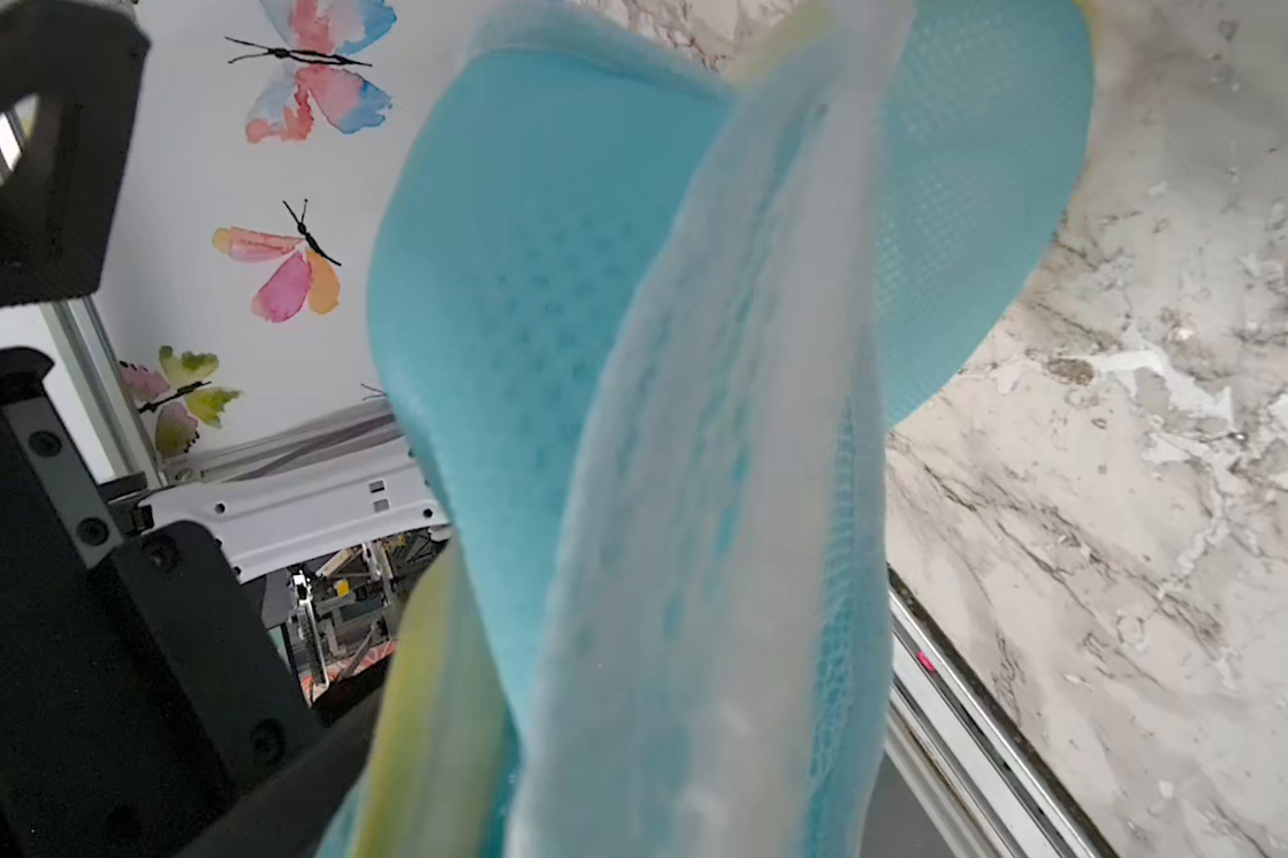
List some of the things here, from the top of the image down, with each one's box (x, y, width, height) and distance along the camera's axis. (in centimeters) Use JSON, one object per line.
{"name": "butterfly wall sticker", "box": [213, 199, 127, 123], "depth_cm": 70.5}
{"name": "butterfly wall sticker", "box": [119, 345, 123, 113], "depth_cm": 70.8}

